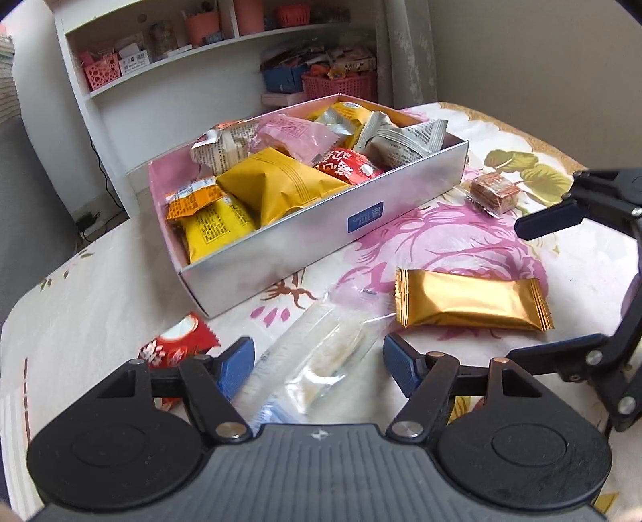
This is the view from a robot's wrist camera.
Question: What's the camera depth reading for point (269, 76) (centimeters)? Number only.
Answer: 97

Question: What's the distance from my viewpoint to point (303, 386) (centimeters)? Number only.
Answer: 14

Question: Find the depth of point (514, 248). Use centimeters. Number only.
Answer: 20

Question: How far back from the lens is point (178, 243) (centimeters)? Number only.
Answer: 20

Question: Give the depth of point (370, 407) relative to the camera. Use centimeters. Number only.
Answer: 14

